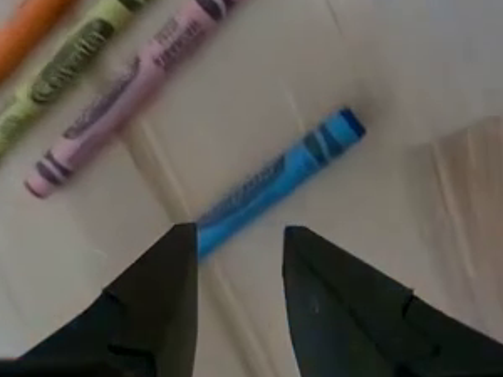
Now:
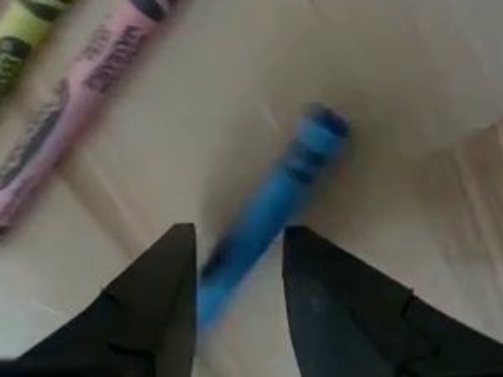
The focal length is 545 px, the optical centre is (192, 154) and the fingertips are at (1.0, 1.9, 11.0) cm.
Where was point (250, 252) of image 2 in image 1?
[261, 204]
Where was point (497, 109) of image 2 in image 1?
[468, 115]
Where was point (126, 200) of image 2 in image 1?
[170, 161]
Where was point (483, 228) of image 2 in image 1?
[452, 212]
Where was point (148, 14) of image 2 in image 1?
[209, 13]
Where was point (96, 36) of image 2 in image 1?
[167, 26]
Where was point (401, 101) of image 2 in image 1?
[396, 103]
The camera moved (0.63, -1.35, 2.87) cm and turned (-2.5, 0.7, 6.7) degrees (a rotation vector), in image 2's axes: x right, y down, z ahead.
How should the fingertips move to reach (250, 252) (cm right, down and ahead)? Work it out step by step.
In image 1: (261, 204)
Lens distortion: small
Corrected for the turn = (261, 204) rotated by (2.5, -0.7, -6.7) degrees = (258, 172)
Shift in y = 172 - 252 = -80 px
Pixels from centre = 172 - 154 = 18 px
Depth = (focal length · move down - pixels from centre · move ahead) / shift = (545 · (-1.35) - 18 · 2.87) / (-80) = (-735.75 - 51.66) / (-80) = -787.41 / (-80) = 9.8 cm
Right of the camera = (x - centre x) · depth / focal length = (250 - 192) · 9.8 / 545 = 1.0 cm
Down from the camera = (y - centre y) · depth / focal length = (252 - 154) · 9.8 / 545 = 1.8 cm
Offset = (right, down, depth) - fingertips = (1.0, 1.8, 9.8) - (1.0, 1.9, 11.0) = (0.0, -0.1, -1.2) cm
Between the fingers? yes
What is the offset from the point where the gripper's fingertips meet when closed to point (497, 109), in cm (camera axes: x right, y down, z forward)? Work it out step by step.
In image 1: (468, 115)
Lens distortion: small
Corrected for the turn = (468, 115) rotated by (2.5, -0.7, -6.7) degrees = (453, 60)
Shift in y = 60 - 109 = -49 px
Pixels from centre = 60 - 154 = -94 px
Depth = (focal length · move down - pixels from centre · move ahead) / shift = (545 · (-1.35) - (-94) · 2.87) / (-49) = (-735.75 - (-269.78)) / (-49) = -465.97 / (-49) = 9.5 cm
Right of the camera = (x - centre x) · depth / focal length = (497 - 192) · 9.5 / 545 = 5.3 cm
Down from the camera = (y - centre y) · depth / focal length = (109 - 154) · 9.5 / 545 = -0.8 cm
Offset = (right, down, depth) - fingertips = (5.3, -0.8, 9.5) - (1.0, 1.9, 11.0) = (4.3, -2.7, -1.5) cm
Between the fingers? no
